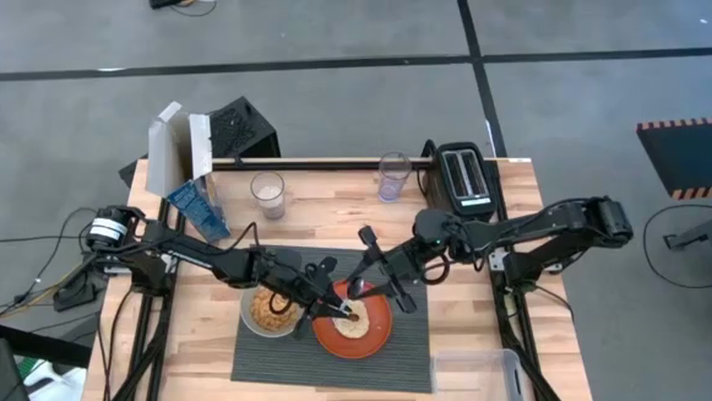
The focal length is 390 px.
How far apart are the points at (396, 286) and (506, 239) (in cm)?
21.6
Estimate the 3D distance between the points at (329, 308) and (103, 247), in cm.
43.7
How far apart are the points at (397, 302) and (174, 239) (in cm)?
43.5
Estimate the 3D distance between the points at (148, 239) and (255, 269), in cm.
20.4
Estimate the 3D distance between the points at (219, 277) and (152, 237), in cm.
16.1
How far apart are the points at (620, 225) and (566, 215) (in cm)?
9.5
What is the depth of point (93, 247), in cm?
66.6
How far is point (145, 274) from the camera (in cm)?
86.5
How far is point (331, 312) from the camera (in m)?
0.817
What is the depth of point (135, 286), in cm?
92.0
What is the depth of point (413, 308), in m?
0.709
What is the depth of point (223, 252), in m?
0.767
